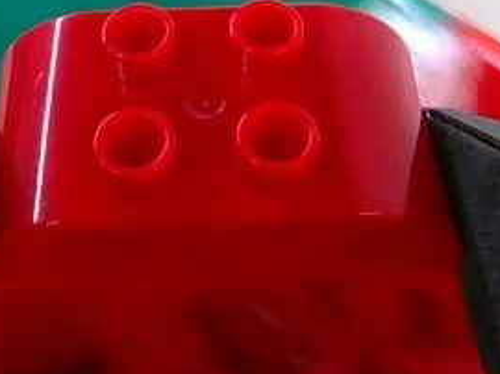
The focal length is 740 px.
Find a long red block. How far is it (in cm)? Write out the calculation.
Location: (208, 176)
Opposite edges: (216, 10), (216, 286)
Apparent size = 286 - 10 = 276 px
Physical size ~ 3.5 cm
Distance = focal length * physical size / apparent size = 740 * 3.5 / 276 = 9.4 cm
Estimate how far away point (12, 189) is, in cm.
8.8
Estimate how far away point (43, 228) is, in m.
0.08
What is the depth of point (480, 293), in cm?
8.1
